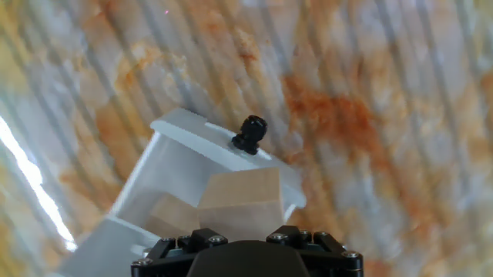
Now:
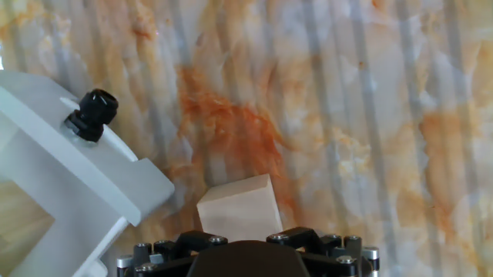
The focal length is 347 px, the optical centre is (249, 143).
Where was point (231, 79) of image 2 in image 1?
[326, 77]
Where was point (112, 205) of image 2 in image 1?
[284, 197]
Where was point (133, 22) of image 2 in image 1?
[239, 48]
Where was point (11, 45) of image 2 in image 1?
[139, 87]
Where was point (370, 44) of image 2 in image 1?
[435, 27]
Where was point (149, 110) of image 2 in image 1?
[264, 115]
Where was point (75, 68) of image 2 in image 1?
[197, 95]
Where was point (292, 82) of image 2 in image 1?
[376, 70]
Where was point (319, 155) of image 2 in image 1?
[405, 122]
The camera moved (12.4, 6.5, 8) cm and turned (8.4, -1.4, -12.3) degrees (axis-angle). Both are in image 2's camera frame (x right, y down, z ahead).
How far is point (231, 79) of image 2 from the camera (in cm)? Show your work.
Match in image 1: (326, 77)
Lens distortion: small
Corrected for the turn = (326, 77) rotated by (-8.4, 1.4, 12.3) degrees = (341, 147)
Disparity in x = 341 - 231 = 110 px
Pixels from centre = 341 - 249 = 92 px
Depth = (focal length * move right - pixels from centre * move ahead) / disparity = (347 * 12.4 - 92 * 8) / 110 = (4302.8 - 736) / 110 = 3566.8 / 110 = 32.4 cm
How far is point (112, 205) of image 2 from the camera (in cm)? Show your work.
Match in image 1: (284, 197)
Lens distortion: small
Corrected for the turn = (284, 197) rotated by (-8.4, 1.4, 12.3) degrees = (276, 258)
Disparity in x = 276 - 112 = 164 px
Pixels from centre = 276 - 249 = 27 px
Depth = (focal length * move right - pixels from centre * move ahead) / disparity = (347 * 12.4 - 27 * 8) / 164 = (4302.8 - 216) / 164 = 4086.8 / 164 = 24.9 cm
